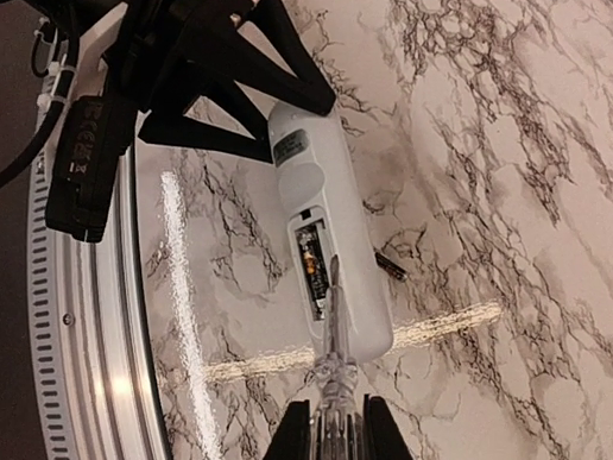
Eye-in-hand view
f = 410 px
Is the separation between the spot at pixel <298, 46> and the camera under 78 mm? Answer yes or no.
No.

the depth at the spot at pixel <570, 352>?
Looks like 30.6 cm.

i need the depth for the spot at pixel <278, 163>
Depth: 20.6 cm.

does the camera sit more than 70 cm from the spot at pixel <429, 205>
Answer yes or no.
No.

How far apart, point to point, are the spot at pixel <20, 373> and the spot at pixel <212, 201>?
About 25.8 cm, straight-line.

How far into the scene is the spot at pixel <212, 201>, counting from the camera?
35.9 cm, roughly.

